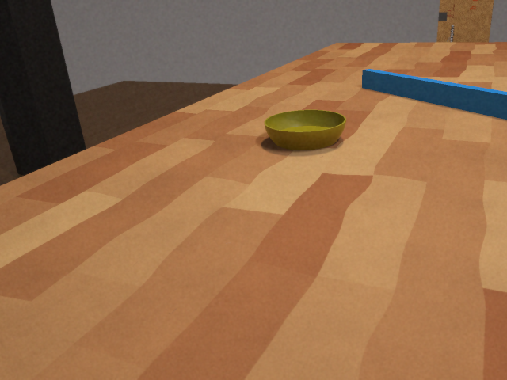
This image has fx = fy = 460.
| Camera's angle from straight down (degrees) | 66° |
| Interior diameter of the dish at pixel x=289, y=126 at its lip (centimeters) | 6.3 cm |
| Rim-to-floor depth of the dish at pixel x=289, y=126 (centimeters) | 1.3 cm |
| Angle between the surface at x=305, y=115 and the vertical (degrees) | 15° |
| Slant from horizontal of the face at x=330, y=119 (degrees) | 70° |
